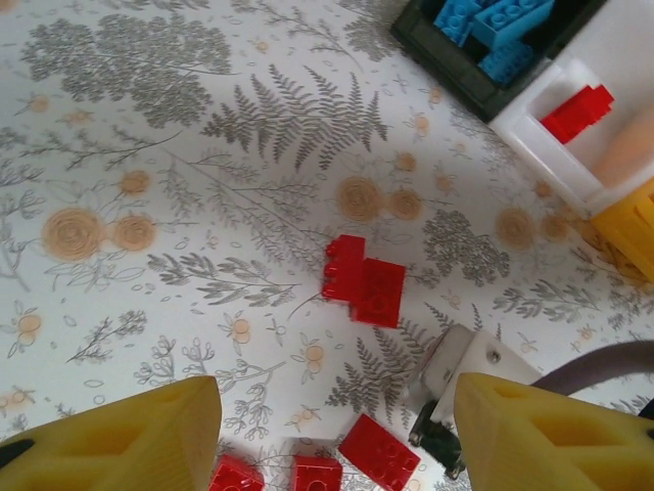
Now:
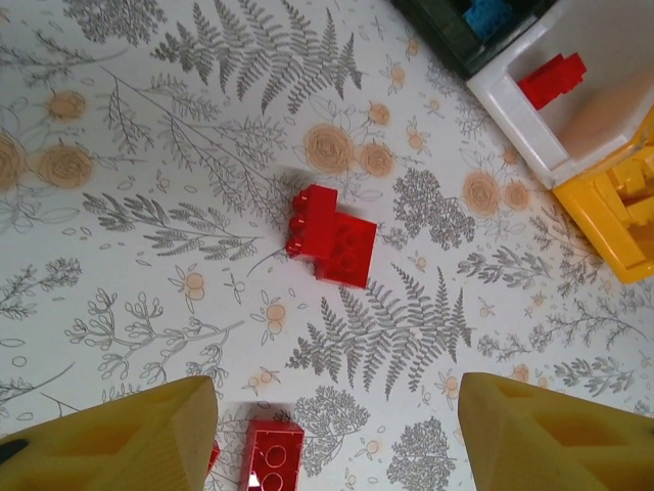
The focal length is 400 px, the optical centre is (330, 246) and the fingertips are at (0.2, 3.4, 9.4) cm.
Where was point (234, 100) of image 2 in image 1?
[271, 164]
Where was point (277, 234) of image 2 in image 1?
[313, 281]
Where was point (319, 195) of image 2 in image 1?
[348, 244]
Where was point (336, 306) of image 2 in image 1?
[372, 345]
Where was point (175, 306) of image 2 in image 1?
[224, 349]
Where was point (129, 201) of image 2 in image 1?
[184, 258]
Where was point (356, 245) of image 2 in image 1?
[386, 288]
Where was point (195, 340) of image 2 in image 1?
[242, 380]
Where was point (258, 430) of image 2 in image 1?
[299, 464]
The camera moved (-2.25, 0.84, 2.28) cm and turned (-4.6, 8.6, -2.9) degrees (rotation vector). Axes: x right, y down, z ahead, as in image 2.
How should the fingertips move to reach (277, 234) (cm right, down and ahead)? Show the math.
In image 1: (313, 281)
Lens distortion: small
Corrected for the turn = (313, 281) rotated by (4.6, -8.6, 2.9) degrees = (251, 247)
Disparity in x = 251 - 277 = -26 px
Pixels from centre = 251 - 330 = -79 px
Depth = (focal length * move right - pixels from centre * move ahead) / disparity = (400 * (-2.25) - (-79) * 2.28) / (-26) = (-900 - (-180.12)) / (-26) = -719.88 / (-26) = 27.7 cm
Right of the camera = (x - centre x) * depth / focal length = (277 - 330) * 27.7 / 400 = -3.7 cm
Down from the camera = (y - centre y) * depth / focal length = (234 - 246) * 27.7 / 400 = -0.8 cm
Offset = (right, down, depth) - fingertips = (-3.7, -0.8, 27.7) - (0.2, 3.4, 9.4) = (-3.9, -4.2, 18.3) cm
Between the fingers? no
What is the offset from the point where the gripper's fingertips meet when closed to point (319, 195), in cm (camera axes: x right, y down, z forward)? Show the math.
In image 1: (348, 244)
Lens distortion: small
Corrected for the turn = (348, 244) rotated by (4.6, -8.6, 2.9) degrees = (289, 211)
Disparity in x = 289 - 319 = -30 px
Pixels from centre = 289 - 330 = -41 px
Depth = (focal length * move right - pixels from centre * move ahead) / disparity = (400 * (-2.25) - (-41) * 2.28) / (-30) = (-900 - (-93.48)) / (-30) = -806.52 / (-30) = 26.9 cm
Right of the camera = (x - centre x) * depth / focal length = (319 - 330) * 26.9 / 400 = -0.7 cm
Down from the camera = (y - centre y) * depth / focal length = (195 - 246) * 26.9 / 400 = -3.4 cm
Offset = (right, down, depth) - fingertips = (-0.7, -3.4, 26.9) - (0.2, 3.4, 9.4) = (-0.9, -6.8, 17.5) cm
Between the fingers? no
